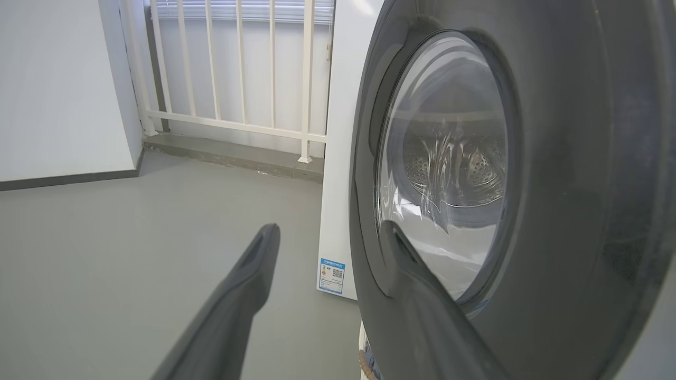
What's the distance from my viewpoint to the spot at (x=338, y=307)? 66 cm
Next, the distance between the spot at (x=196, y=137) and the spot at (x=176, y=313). 119 cm
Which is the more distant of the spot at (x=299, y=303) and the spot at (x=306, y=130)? The spot at (x=306, y=130)
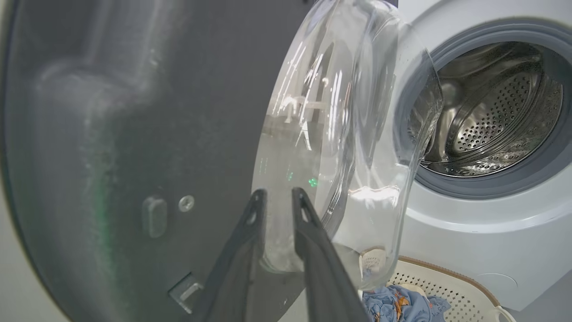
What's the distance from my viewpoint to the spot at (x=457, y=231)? 47 cm
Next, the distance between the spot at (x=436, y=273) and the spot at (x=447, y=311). 10 cm
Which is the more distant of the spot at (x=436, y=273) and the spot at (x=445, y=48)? The spot at (x=436, y=273)
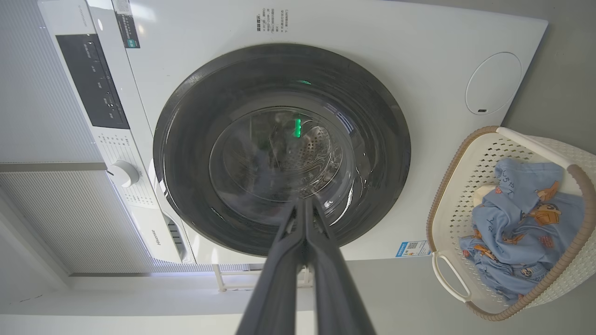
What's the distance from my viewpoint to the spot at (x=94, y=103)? 36 cm
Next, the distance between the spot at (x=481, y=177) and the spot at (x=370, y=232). 27 cm
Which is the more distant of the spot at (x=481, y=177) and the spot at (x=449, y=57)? The spot at (x=481, y=177)
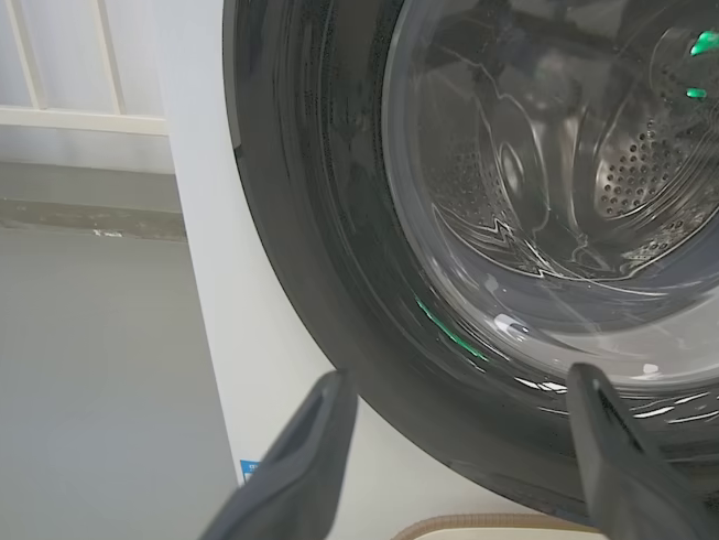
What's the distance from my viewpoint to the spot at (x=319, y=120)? 34 cm
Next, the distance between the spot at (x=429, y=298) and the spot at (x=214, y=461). 42 cm
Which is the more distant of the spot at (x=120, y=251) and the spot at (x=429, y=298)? The spot at (x=120, y=251)
